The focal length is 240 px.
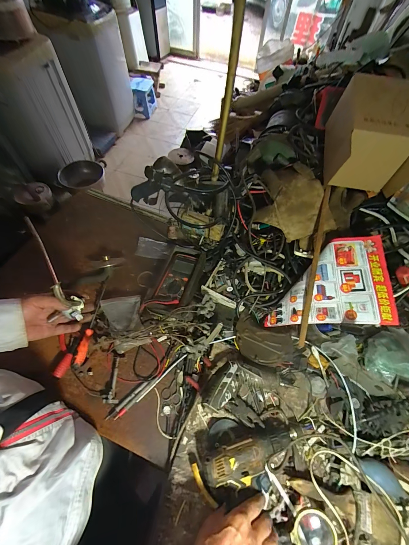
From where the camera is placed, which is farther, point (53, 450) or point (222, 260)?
point (222, 260)

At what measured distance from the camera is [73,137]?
2064 millimetres

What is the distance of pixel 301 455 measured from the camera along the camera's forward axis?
1.653 ft

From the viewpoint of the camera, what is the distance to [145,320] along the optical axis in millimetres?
666

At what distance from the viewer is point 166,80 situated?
1.736m

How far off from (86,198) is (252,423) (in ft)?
2.816

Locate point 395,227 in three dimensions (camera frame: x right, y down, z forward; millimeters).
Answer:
(478, -114, 601)

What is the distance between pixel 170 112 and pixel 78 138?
0.817 metres

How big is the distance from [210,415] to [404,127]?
0.741m

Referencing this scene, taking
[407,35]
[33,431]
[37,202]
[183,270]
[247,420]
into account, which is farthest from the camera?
[37,202]

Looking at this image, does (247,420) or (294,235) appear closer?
(247,420)

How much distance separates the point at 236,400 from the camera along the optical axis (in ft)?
1.752

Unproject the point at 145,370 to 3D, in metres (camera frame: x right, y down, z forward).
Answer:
(-0.147, 0.246, 0.602)

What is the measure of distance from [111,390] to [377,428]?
590mm

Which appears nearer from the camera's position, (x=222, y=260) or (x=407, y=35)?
(x=222, y=260)

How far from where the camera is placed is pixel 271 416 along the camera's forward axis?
53.4 centimetres

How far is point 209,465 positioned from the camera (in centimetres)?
42.8

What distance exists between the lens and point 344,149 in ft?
1.749

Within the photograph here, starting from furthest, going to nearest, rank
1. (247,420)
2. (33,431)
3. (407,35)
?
1. (407,35)
2. (247,420)
3. (33,431)

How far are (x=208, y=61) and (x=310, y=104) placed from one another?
5.194 feet

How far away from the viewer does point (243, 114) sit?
4.961 feet

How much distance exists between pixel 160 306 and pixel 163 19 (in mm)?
1366

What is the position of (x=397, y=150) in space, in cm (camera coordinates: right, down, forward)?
(41.1, -26.1, 51.0)
